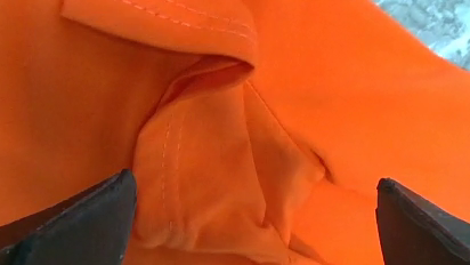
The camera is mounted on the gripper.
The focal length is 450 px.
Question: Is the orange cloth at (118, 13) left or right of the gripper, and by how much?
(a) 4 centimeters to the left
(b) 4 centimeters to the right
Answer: a

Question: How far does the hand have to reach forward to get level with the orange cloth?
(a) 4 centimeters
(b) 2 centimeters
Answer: a

